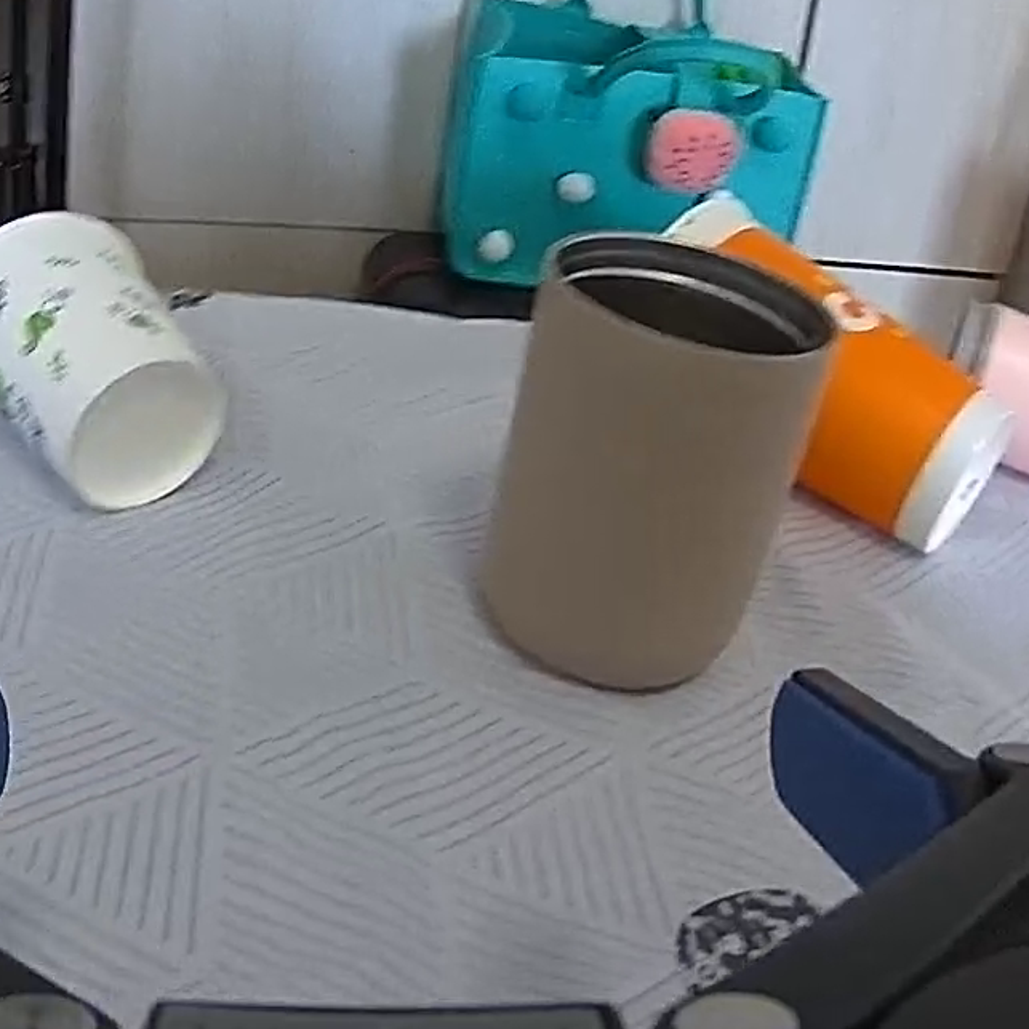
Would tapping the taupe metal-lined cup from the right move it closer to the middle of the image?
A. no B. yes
B. yes
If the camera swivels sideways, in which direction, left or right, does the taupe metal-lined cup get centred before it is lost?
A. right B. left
A. right
